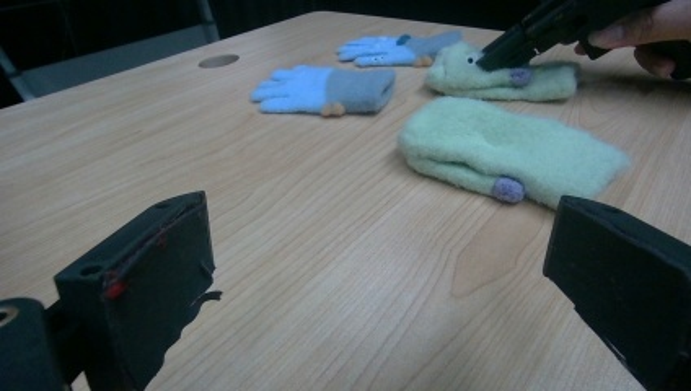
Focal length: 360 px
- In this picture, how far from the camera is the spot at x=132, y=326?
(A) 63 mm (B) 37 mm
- (A) 63 mm
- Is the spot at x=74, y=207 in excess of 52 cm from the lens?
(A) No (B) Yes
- (A) No
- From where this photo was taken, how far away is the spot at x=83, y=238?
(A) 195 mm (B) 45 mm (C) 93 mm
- (A) 195 mm
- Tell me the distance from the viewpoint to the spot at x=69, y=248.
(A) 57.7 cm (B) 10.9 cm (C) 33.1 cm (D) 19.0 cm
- (D) 19.0 cm
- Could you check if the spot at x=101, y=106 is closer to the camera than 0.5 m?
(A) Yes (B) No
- (A) Yes
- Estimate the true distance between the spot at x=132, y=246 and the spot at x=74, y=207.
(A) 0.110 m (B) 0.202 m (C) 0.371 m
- (B) 0.202 m
